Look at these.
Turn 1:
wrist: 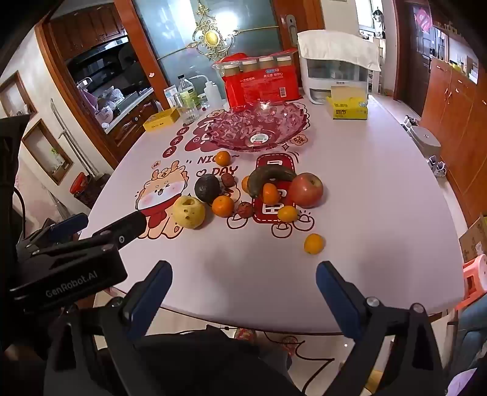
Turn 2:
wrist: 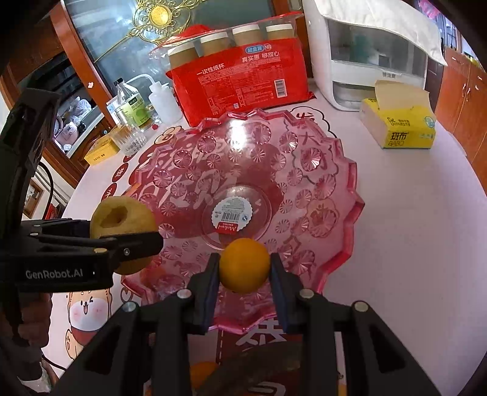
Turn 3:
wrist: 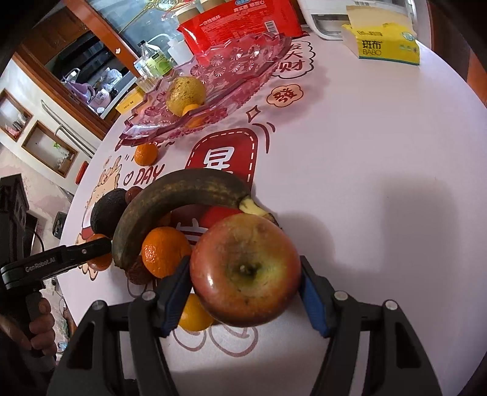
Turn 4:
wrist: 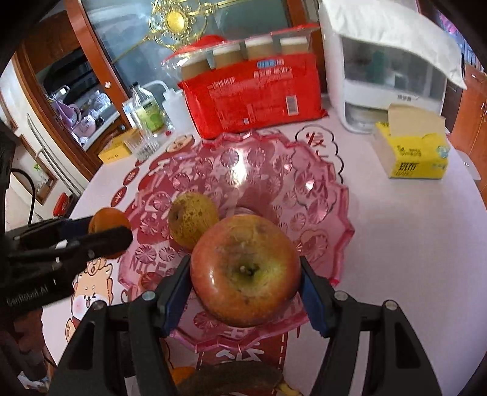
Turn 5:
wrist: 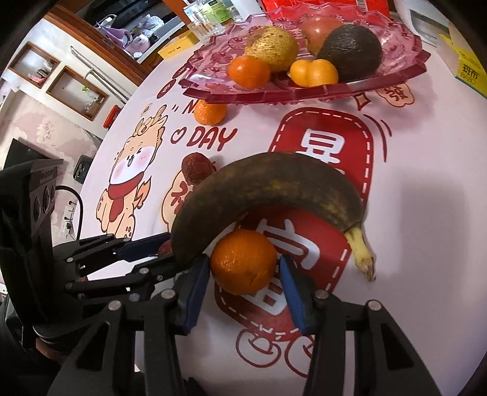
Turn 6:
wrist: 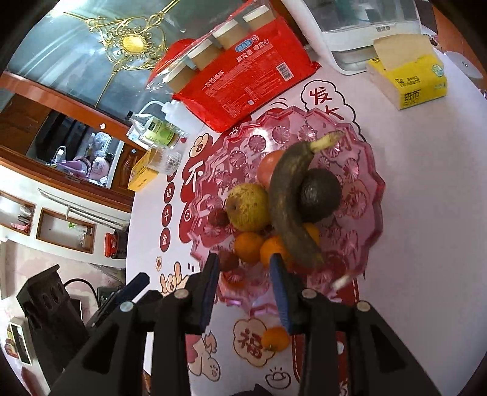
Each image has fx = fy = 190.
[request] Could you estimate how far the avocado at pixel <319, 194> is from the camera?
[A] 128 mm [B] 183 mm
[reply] B
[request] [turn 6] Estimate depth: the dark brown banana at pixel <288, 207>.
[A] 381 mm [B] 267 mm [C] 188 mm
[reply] C
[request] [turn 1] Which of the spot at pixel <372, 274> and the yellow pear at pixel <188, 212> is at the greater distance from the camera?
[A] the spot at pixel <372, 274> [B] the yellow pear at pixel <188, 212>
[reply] B
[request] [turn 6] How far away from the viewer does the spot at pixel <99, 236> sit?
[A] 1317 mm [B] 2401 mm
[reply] A
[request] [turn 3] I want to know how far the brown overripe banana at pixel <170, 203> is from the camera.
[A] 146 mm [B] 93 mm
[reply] A
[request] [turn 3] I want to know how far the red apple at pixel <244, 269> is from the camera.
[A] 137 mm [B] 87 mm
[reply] B
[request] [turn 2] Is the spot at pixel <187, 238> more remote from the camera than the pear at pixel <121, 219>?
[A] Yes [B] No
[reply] A
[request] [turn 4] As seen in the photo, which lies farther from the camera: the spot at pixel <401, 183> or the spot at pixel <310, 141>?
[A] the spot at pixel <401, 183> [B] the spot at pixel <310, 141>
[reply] B
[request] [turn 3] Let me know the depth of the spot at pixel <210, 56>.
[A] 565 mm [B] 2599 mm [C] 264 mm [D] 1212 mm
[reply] C
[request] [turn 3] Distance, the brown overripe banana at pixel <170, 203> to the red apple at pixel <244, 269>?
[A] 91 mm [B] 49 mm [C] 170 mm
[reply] A
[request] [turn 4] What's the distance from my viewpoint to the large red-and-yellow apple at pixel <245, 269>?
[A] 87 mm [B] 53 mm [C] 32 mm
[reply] A
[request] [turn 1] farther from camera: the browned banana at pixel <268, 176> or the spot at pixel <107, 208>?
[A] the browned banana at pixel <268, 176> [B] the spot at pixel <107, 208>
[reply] B
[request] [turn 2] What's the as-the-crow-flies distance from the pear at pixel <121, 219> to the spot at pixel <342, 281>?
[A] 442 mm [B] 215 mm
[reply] B
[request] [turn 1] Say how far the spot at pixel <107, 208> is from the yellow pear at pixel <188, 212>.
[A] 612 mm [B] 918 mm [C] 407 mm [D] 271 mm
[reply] C
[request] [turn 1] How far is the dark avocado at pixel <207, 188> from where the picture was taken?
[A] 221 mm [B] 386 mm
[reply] B
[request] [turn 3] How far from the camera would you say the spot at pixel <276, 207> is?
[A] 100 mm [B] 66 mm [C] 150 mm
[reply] C
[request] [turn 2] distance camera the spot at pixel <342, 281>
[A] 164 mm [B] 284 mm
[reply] A
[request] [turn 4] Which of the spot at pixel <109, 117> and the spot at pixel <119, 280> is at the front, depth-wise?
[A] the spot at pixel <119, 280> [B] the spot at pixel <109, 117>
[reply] A
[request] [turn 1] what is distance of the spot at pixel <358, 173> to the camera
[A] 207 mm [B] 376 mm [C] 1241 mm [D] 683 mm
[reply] B
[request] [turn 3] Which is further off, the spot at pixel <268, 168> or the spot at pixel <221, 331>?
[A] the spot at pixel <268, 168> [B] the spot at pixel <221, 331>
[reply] A
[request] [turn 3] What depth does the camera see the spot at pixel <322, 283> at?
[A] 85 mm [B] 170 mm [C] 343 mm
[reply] A
